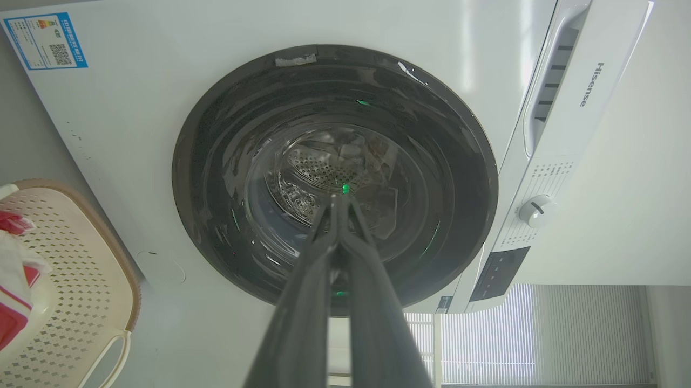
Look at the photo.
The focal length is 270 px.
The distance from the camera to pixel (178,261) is 54.4 centimeters.
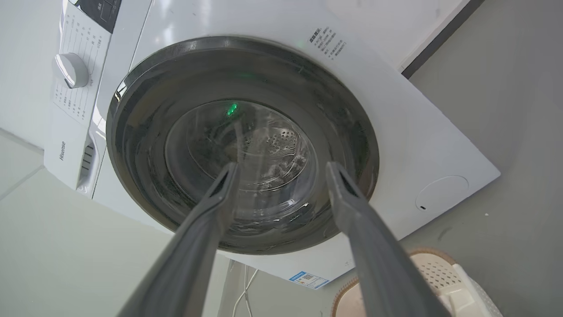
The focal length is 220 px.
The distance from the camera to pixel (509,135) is 47.6 centimeters.
